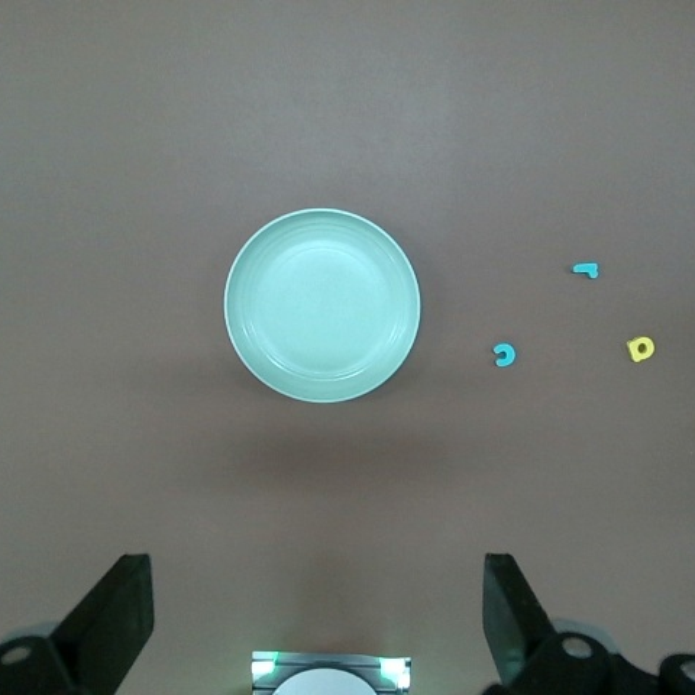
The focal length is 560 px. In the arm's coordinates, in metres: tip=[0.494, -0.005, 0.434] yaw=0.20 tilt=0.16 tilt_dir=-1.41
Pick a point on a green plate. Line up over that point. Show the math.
Green plate: pixel (323, 300)
Spot straight below the gripper: (347, 311)
Gap right in the image ~ -0.024 m
Gap up in the image ~ 0.012 m
Image right, in the arm's axes = (cos(yaw), sin(yaw)) = (cos(0.20), sin(0.20)) = (0.980, 0.199)
Image up, in the arm's axes = (-sin(yaw), cos(yaw)) = (-0.199, 0.980)
Move = gap right * image right + gap up * image up = -0.024 * (0.980, 0.199) + 0.012 * (-0.199, 0.980) = (-0.026, 0.007) m
Goal = tip + move = (0.494, -0.005) + (-0.026, 0.007) = (0.468, 0.002) m
Length of the move = sqrt((-0.026)**2 + 0.007**2) = 0.027 m
Lined up before the move (within 0.02 m)? 0.027 >= 0.02, so no
